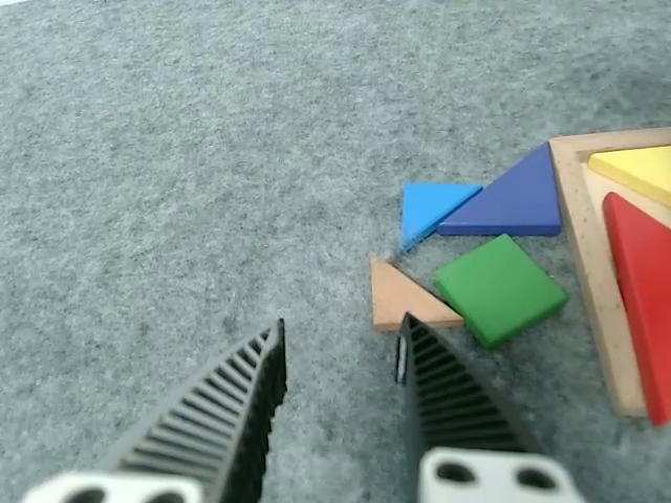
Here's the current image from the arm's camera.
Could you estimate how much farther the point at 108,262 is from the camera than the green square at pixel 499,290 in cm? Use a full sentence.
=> The additional distance from the camera to the point at 108,262, beyond the green square at pixel 499,290, is 2.6 cm.
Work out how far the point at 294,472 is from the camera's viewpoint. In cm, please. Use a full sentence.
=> The photo places the point at 294,472 at a depth of 15.4 cm.
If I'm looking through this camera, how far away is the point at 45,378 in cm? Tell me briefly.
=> The camera depth at the point at 45,378 is 17.7 cm.
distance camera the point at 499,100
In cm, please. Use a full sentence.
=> The range from the camera to the point at 499,100 is 22.9 cm.
